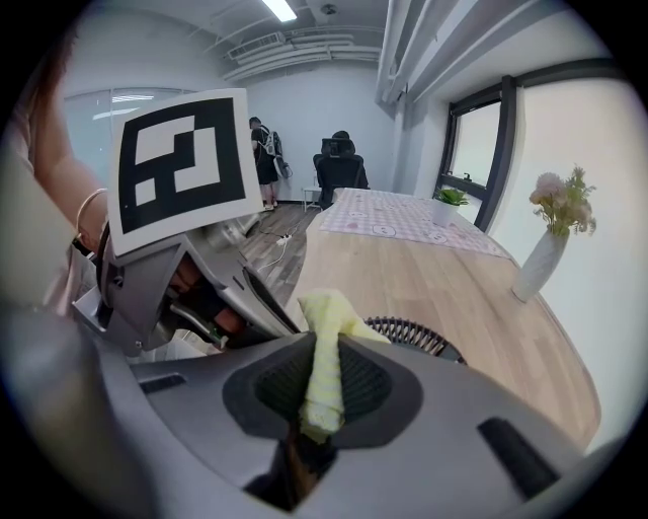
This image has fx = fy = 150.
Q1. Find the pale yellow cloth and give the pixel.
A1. column 324, row 356

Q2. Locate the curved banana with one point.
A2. This photo doesn't show any curved banana.

